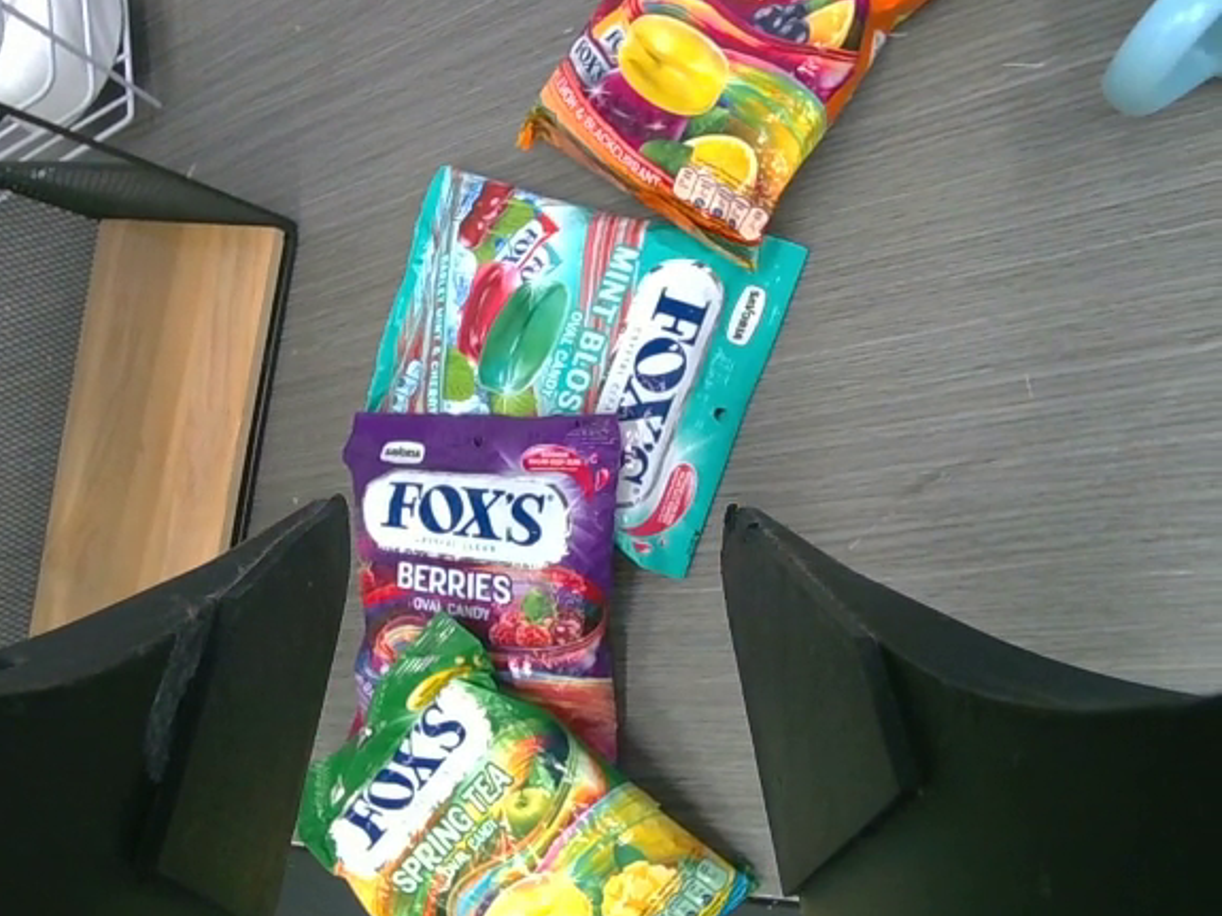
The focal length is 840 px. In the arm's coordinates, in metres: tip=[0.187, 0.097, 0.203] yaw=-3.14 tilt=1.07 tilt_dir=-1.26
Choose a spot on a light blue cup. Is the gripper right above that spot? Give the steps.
Light blue cup: at (1167, 56)
Spot straight below the gripper: (783, 530)
Offset right in the image ≈ 0.114 m
Offset up in the image ≈ 0.114 m
Image right, in the arm's axes = (cos(yaw), sin(yaw)) = (cos(-3.14), sin(-3.14)) = (-1.000, -0.002)
Image up, in the arm's axes = (-sin(yaw), cos(yaw)) = (0.002, -1.000)
Move = offset right × image right + offset up × image up = 0.114 × (-1.000, -0.002) + 0.114 × (0.002, -1.000) = (-0.114, -0.114) m
Goal = tip + move = (0.187, 0.097) + (-0.114, -0.114) = (0.073, -0.017) m
Distance to move = √((-0.114)² + (-0.114)²) = 0.161 m
Lined up (within 0.02 m)? 0.161 ≥ 0.02, so no
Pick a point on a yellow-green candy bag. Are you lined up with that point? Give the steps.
Yellow-green candy bag: at (468, 821)
Spot straight below the gripper: (783, 530)
Offset right in the image ≈ -0.111 m
Offset up in the image ≈ -0.113 m
Image right, in the arm's axes = (cos(yaw), sin(yaw)) = (cos(-3.14), sin(-3.14)) = (-1.000, -0.002)
Image up, in the arm's axes = (-sin(yaw), cos(yaw)) = (0.002, -1.000)
Move = offset right × image right + offset up × image up = -0.111 × (-1.000, -0.002) + (-0.113) × (0.002, -1.000) = (0.111, 0.113) m
Goal = tip + move = (0.187, 0.097) + (0.111, 0.113) = (0.298, 0.210) m
Distance to move = √(0.111² + 0.113²) = 0.158 m
Lined up (within 0.02 m)? 0.158 ≥ 0.02, so no
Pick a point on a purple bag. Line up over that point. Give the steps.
Purple bag: at (483, 526)
Spot straight below the gripper: (783, 530)
Offset right in the image ≈ -0.104 m
Offset up in the image ≈ 0.000 m
Image right, in the arm's axes = (cos(yaw), sin(yaw)) = (cos(-3.14), sin(-3.14)) = (-1.000, -0.002)
Image up, in the arm's axes = (-sin(yaw), cos(yaw)) = (0.002, -1.000)
Move = offset right × image right + offset up × image up = -0.104 × (-1.000, -0.002) + 0.000 × (0.002, -1.000) = (0.104, 0.000) m
Goal = tip + move = (0.187, 0.097) + (0.104, 0.000) = (0.291, 0.097) m
Distance to move = √(0.104² + 0.000²) = 0.104 m
Lined up already (within 0.02 m)? 0.104 ≥ 0.02, so no
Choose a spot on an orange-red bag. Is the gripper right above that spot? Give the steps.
Orange-red bag: at (738, 35)
Spot straight below the gripper: (783, 530)
Offset right in the image ≈ -0.001 m
Offset up in the image ≈ 0.176 m
Image right, in the arm's axes = (cos(yaw), sin(yaw)) = (cos(-3.14), sin(-3.14)) = (-1.000, -0.002)
Image up, in the arm's axes = (-sin(yaw), cos(yaw)) = (0.002, -1.000)
Move = offset right × image right + offset up × image up = -0.001 × (-1.000, -0.002) + 0.176 × (0.002, -1.000) = (0.001, -0.176) m
Goal = tip + move = (0.187, 0.097) + (0.001, -0.176) = (0.188, -0.079) m
Distance to move = √(0.001² + (-0.176)²) = 0.176 m
Lined up (within 0.02 m)? 0.176 ≥ 0.02, so no
